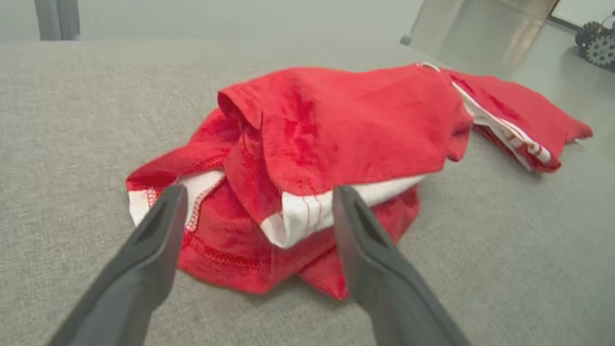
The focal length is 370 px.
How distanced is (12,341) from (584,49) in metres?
3.649

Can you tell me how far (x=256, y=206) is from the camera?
171 millimetres

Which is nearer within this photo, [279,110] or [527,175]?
[279,110]

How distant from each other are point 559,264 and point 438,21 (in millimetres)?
2842

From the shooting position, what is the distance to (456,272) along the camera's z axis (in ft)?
0.828

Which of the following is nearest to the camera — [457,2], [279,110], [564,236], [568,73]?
[279,110]

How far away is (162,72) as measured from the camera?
1.070ft

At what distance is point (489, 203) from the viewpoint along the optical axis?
1.052 ft

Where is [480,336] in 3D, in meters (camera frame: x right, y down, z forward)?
(0.099, 0.095, 0.226)

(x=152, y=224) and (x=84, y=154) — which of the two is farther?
(x=84, y=154)

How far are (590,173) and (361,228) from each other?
45.4cm

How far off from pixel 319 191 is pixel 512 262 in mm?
195

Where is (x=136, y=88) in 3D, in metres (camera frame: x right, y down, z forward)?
(-0.142, -0.071, 0.289)

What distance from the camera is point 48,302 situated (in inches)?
5.72

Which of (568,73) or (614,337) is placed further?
(568,73)

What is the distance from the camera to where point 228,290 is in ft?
0.593

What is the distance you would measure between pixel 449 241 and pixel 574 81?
8.650 feet

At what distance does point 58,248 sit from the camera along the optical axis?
16.4 cm

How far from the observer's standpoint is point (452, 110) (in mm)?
212

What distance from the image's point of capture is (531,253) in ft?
0.975

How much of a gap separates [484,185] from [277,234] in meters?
0.244

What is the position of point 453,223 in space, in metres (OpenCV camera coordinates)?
(0.105, 0.037, 0.286)

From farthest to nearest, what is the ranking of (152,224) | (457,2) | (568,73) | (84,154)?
1. (457,2)
2. (568,73)
3. (84,154)
4. (152,224)
